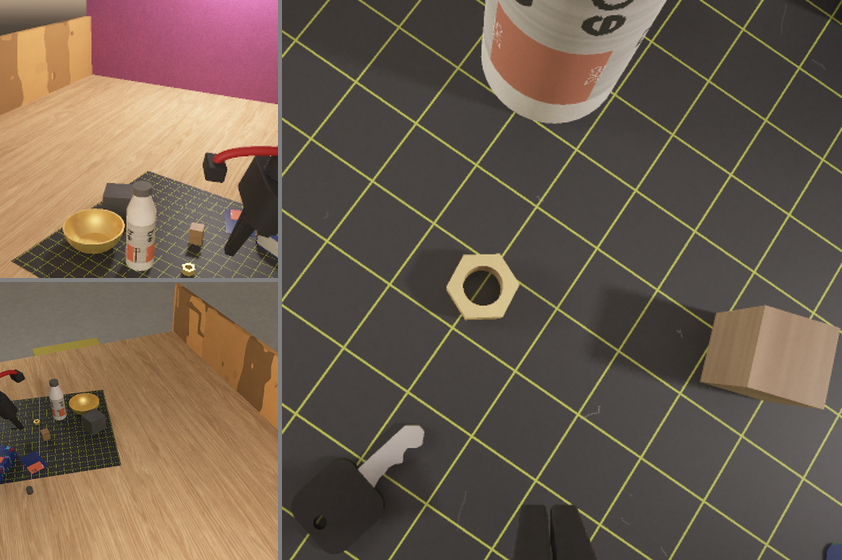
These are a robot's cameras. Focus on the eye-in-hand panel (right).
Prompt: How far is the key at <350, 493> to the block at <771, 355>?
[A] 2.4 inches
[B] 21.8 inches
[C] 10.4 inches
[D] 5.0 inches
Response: [D]

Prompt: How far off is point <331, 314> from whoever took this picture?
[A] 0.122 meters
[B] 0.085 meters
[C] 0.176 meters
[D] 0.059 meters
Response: [C]

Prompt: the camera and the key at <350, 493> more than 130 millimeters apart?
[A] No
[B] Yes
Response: [B]

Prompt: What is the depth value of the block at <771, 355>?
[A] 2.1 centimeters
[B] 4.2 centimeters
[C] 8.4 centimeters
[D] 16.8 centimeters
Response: [D]

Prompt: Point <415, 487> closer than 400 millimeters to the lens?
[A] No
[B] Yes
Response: [B]

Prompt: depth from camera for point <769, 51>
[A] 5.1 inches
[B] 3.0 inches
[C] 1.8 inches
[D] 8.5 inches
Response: [D]

